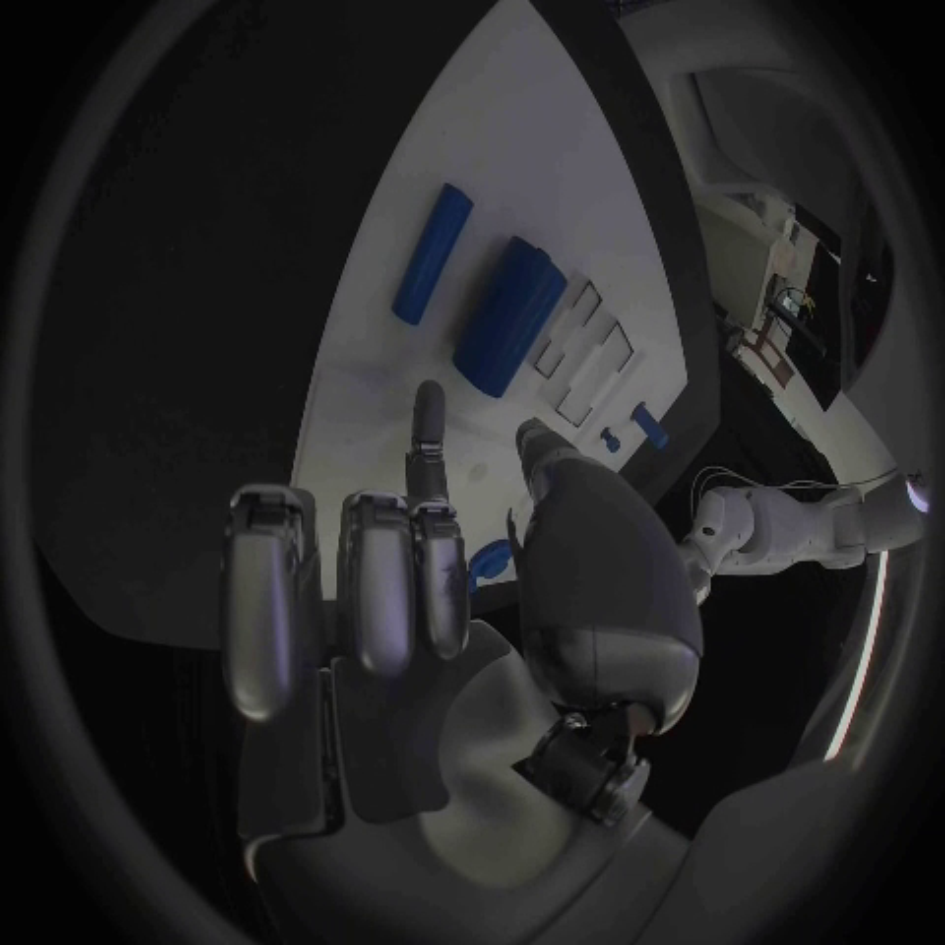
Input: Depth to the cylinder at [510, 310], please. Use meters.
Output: About 0.109 m from the camera.
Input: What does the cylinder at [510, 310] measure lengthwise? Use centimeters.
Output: Maybe 5.9 cm.
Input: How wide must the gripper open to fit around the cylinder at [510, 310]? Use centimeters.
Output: I'd say 3.0 cm.
